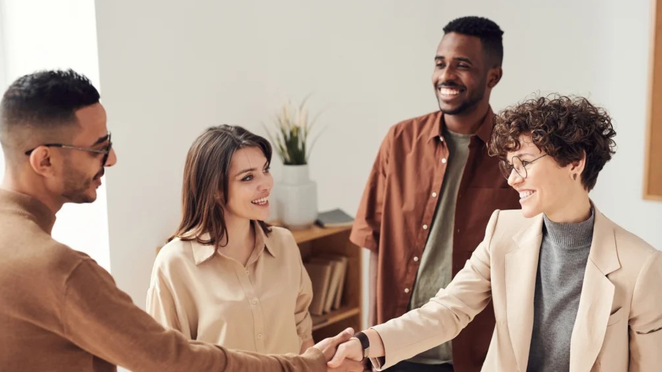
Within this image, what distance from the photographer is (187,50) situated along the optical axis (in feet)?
10.6

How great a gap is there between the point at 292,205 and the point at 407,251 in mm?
1121

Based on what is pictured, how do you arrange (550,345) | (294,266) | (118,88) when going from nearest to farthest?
1. (550,345)
2. (294,266)
3. (118,88)

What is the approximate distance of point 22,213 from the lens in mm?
1470

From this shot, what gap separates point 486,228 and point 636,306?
1.74 ft

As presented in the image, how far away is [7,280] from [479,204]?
1560 millimetres

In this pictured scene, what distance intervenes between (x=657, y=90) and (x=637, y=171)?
41cm

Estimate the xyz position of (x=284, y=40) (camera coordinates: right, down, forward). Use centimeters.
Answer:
(-25, -80, 371)

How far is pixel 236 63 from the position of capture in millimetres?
3473

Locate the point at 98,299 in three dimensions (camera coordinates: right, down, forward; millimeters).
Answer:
(-505, 247, 1470)

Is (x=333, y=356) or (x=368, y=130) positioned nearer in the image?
(x=333, y=356)

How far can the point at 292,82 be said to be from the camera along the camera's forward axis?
3.79 m

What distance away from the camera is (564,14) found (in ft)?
11.8

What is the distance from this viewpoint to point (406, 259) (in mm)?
2475

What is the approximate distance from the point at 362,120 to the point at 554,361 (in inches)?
101

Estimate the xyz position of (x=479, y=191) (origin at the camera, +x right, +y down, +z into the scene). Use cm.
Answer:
(53, 2, 240)

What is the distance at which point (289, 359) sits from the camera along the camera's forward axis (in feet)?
6.28

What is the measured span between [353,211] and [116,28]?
1991 mm

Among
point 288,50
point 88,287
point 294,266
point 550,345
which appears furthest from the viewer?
point 288,50

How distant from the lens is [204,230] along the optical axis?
2.17m

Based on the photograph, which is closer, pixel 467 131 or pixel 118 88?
pixel 467 131

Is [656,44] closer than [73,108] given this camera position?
No

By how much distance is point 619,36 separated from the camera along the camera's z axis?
3336mm
